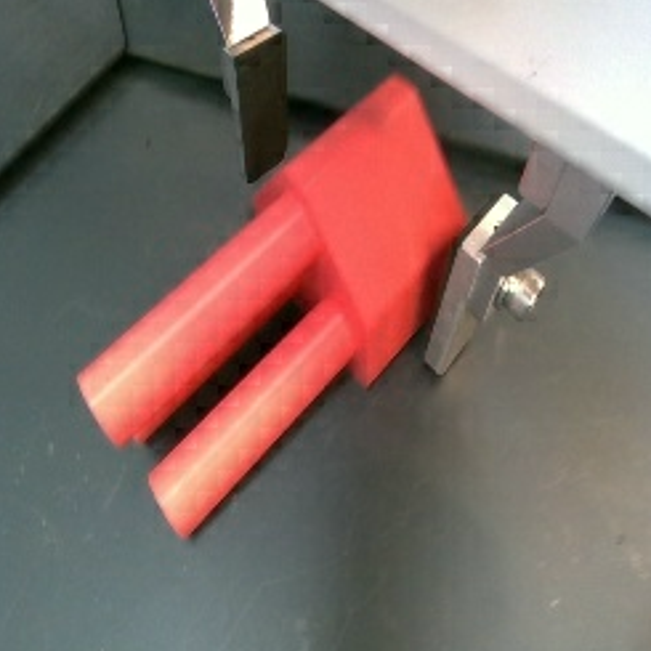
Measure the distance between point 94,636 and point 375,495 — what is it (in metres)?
0.077

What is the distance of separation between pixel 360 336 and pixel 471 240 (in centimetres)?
3.4

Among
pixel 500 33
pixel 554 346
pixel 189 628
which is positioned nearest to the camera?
pixel 500 33

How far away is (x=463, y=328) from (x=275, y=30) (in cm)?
9.4

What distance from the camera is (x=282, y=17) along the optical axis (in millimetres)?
190

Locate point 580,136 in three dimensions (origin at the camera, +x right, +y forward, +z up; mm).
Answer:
(38, 62, 21)

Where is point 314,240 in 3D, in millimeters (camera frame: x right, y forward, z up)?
(-3, 107, 16)

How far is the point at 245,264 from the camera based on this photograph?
0.101m

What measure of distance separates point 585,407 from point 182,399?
0.118 m

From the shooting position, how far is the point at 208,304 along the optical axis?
9.7 centimetres

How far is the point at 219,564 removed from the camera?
10.9cm

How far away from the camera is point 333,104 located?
0.613ft

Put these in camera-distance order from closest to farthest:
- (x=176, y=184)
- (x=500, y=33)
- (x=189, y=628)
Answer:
(x=500, y=33) → (x=189, y=628) → (x=176, y=184)

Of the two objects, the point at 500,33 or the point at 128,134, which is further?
the point at 128,134

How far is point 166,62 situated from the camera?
0.213 metres

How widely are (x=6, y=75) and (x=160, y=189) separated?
78 millimetres

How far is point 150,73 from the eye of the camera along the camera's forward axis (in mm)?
222

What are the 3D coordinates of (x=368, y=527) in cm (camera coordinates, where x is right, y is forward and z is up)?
(1.1, 11.3, -4.1)

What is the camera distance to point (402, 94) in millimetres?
113

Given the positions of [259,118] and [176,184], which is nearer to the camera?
[259,118]

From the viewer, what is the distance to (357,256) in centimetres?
10.8

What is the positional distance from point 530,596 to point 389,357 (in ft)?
0.193

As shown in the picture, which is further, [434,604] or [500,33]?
[434,604]
